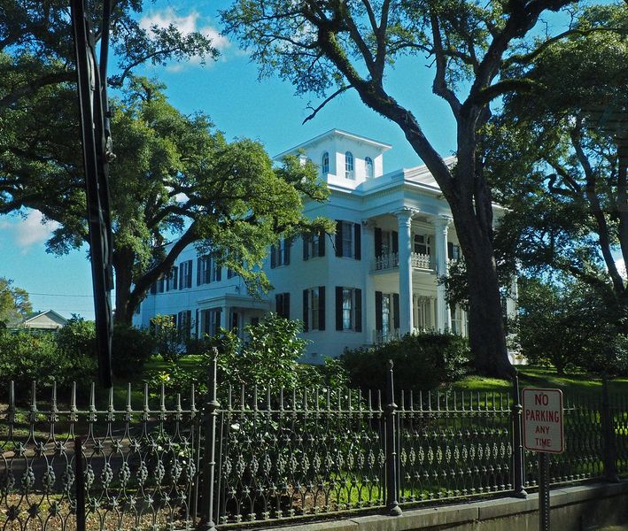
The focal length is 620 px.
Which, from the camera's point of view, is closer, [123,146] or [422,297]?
[123,146]

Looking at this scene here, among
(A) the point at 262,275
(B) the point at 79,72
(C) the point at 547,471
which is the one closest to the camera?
(B) the point at 79,72

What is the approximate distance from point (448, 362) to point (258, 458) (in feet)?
44.3

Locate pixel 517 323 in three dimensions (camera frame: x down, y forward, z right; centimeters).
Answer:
(237, 2530, 832)

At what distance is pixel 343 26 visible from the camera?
17312 mm

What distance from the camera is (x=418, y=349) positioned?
1391 cm

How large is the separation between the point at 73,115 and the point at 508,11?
11.3 meters

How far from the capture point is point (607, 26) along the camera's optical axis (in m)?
17.0

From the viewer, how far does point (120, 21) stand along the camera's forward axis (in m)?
15.7

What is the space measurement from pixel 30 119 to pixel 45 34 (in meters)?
2.15

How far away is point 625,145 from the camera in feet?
52.3

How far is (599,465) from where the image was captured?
822 cm

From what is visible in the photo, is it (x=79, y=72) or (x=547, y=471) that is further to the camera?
(x=547, y=471)

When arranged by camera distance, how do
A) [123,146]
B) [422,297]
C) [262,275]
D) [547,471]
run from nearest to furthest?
[547,471], [123,146], [262,275], [422,297]

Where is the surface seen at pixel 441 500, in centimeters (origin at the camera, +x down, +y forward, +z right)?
(243, 640, 132)

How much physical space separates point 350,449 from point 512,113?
44.8 feet

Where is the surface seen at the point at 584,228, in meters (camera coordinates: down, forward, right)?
(-1.46, 24.66, 10.75)

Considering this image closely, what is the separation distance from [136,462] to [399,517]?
361 centimetres

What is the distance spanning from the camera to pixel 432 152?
17484 millimetres

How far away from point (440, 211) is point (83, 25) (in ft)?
96.2

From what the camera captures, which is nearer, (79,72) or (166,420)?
(79,72)

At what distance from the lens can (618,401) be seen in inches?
334

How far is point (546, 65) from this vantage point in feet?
51.6
